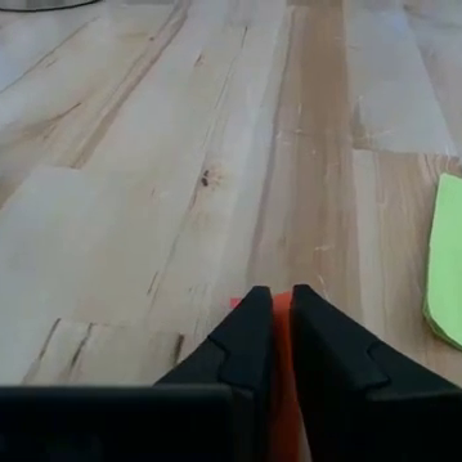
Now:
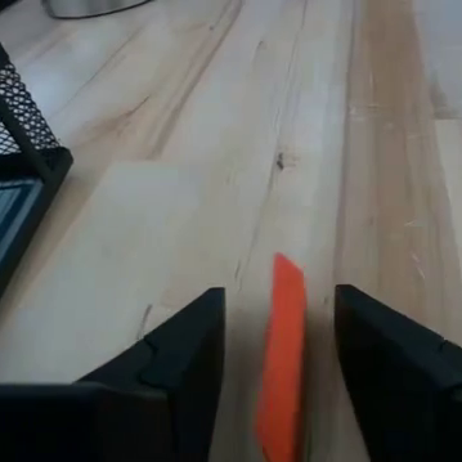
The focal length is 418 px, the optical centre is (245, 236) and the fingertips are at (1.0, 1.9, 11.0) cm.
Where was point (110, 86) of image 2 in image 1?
[39, 88]
